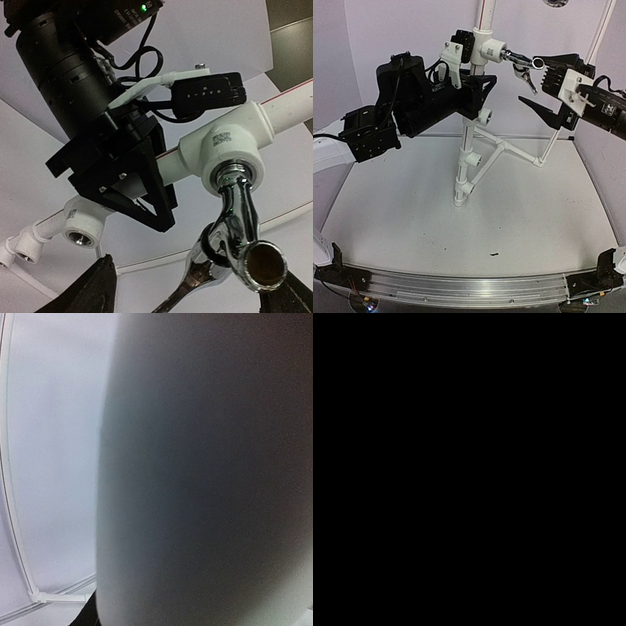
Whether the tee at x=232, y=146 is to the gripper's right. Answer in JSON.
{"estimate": true}
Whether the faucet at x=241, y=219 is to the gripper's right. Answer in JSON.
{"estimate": true}
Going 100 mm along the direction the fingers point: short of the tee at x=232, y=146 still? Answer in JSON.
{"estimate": false}
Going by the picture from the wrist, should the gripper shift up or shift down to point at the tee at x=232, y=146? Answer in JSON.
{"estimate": "up"}
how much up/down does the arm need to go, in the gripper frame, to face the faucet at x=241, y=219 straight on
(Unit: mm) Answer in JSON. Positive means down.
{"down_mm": -20}
